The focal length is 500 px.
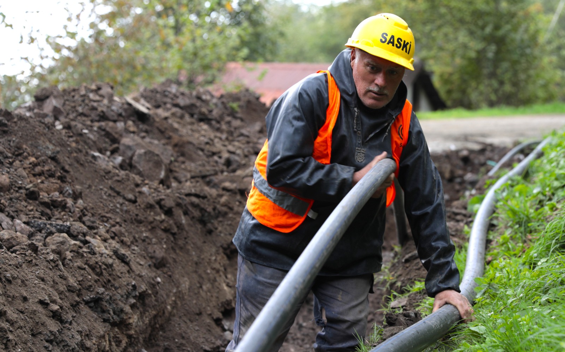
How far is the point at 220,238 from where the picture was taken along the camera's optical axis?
5.22 meters

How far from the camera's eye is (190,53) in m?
11.7

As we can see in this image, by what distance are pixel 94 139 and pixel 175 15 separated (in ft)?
30.1

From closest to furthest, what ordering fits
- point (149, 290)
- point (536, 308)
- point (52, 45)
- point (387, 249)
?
point (536, 308), point (149, 290), point (387, 249), point (52, 45)

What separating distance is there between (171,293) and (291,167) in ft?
7.30

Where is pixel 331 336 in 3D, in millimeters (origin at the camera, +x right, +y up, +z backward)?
(287, -934, -2908)

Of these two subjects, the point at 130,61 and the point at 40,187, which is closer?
the point at 40,187

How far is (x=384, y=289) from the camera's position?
4.59 meters

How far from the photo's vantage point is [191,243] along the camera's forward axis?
4852 millimetres

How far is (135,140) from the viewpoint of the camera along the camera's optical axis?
5.59m

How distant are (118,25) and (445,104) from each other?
23.8 m

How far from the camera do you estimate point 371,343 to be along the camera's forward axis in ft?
9.17

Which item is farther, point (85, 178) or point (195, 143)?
point (195, 143)

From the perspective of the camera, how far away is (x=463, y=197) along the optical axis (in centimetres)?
695

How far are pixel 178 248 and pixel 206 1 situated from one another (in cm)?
885

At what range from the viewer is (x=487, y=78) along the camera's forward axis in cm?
2658

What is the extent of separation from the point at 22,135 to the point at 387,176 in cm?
352

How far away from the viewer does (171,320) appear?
411 cm

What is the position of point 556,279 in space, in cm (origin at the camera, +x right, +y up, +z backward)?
(152, -57, -277)

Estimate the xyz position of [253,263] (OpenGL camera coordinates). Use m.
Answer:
(-0.17, -0.51, -2.87)

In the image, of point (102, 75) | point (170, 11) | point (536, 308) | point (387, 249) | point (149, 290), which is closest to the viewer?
point (536, 308)

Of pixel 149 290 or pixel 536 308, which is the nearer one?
pixel 536 308

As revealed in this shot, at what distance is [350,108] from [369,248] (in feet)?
2.72
